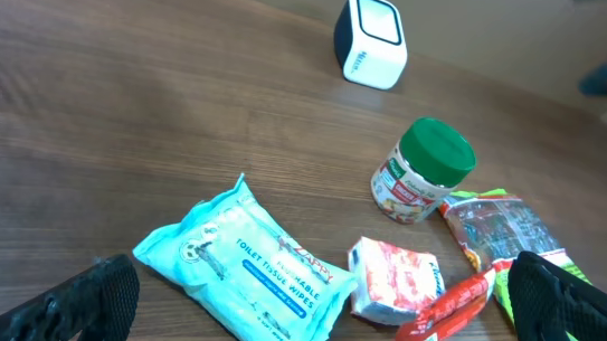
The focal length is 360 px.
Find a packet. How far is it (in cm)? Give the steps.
Location: (273, 291)
Edges: (211, 314), (285, 233)
Size in the image = sqrt((285 - 211)^2 + (314 - 233)^2) = 110 px
Actual size: about 6.4 cm
Distance from the camera = focal length * actual size / size in the image = 360 * 6.4 / 110 = 20.9 cm
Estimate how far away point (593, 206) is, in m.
0.551
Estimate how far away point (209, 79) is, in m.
0.392
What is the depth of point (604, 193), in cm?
60.0
